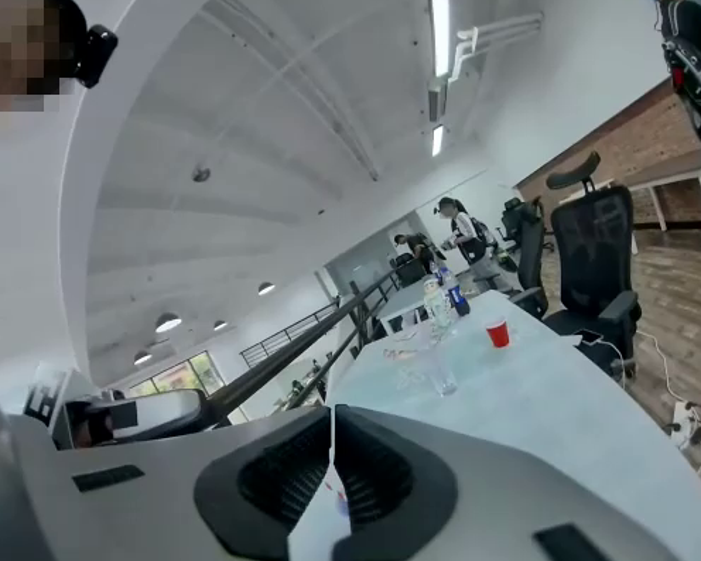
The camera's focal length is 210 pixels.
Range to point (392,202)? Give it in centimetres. Depth: 592.9 centimetres.
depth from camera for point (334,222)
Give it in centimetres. About 627.7 centimetres from the camera.
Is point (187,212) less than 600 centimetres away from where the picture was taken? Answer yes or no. Yes
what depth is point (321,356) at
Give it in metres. Roughly 6.019 metres from the viewpoint.
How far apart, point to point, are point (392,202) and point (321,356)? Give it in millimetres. Looks like 4920 millimetres.
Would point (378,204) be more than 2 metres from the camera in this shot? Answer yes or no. Yes
